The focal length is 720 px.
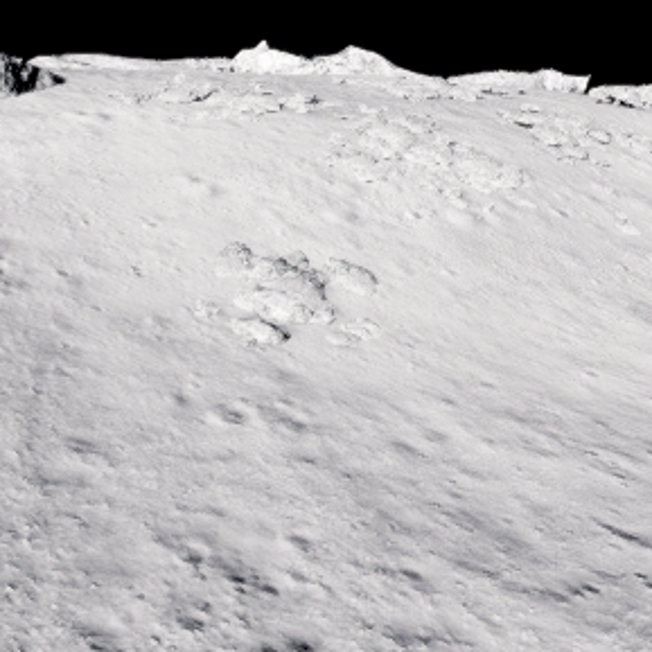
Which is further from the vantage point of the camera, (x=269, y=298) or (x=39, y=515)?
(x=269, y=298)

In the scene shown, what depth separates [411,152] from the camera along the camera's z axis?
28.2 metres

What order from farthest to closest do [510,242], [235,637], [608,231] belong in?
[608,231], [510,242], [235,637]

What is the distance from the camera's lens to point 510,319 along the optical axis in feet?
64.9

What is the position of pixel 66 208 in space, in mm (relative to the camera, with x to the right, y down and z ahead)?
(-7819, -3649, 21641)

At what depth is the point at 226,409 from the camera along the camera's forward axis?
14.1 m

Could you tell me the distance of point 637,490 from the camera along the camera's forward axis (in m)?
13.5

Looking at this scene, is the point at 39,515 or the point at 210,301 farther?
the point at 210,301

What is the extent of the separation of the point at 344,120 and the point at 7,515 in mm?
25060

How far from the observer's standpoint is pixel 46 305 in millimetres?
16544

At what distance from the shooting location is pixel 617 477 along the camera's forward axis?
546 inches

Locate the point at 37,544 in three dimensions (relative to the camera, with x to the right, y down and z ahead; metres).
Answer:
(-3.80, 2.80, 10.09)

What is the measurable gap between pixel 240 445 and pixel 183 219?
10869mm

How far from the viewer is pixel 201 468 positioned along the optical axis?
12.3 meters

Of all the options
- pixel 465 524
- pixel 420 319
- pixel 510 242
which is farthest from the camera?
pixel 510 242

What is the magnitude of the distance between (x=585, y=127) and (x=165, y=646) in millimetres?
34236

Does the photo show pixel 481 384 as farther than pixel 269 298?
No

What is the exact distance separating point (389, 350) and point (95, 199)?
36.5 ft

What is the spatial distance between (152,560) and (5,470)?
9.93 feet

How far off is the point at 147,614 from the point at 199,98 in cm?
2763

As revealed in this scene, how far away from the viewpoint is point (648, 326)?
20.8 metres

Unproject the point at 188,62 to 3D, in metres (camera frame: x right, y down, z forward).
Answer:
(-8.85, -17.14, 44.73)

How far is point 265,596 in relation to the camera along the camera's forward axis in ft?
32.1
